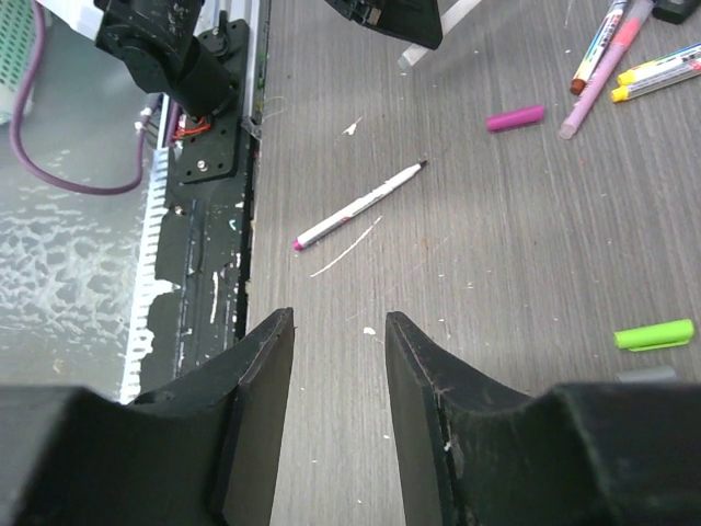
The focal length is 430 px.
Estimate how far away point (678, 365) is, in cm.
26.3
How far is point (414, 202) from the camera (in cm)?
35.7
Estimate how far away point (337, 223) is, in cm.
37.2
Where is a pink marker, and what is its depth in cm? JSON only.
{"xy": [611, 60], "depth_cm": 31.8}
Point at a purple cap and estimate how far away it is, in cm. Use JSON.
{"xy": [527, 115], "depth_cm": 32.9}
